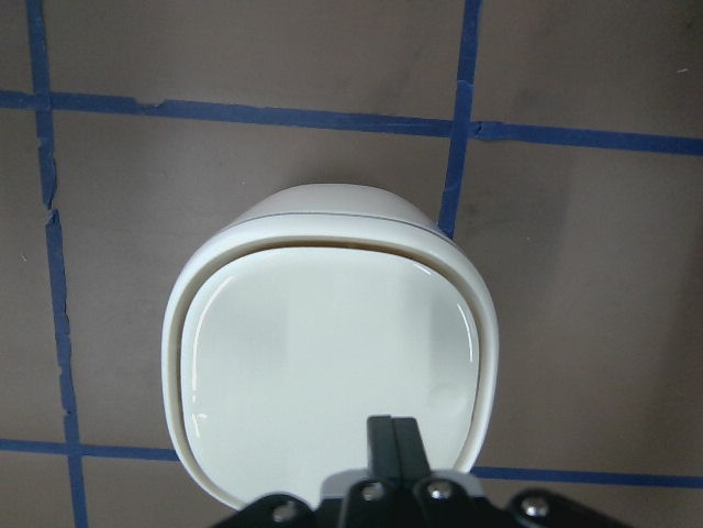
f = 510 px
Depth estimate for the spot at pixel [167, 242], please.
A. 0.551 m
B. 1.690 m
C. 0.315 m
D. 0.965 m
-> C. 0.315 m
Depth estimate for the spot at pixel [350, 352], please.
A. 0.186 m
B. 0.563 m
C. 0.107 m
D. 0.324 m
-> A. 0.186 m
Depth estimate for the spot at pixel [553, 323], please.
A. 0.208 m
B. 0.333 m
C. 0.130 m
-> B. 0.333 m
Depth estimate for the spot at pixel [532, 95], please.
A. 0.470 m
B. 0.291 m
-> B. 0.291 m
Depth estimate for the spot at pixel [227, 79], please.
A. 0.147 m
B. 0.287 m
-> B. 0.287 m
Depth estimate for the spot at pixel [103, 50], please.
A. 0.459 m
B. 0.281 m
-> B. 0.281 m
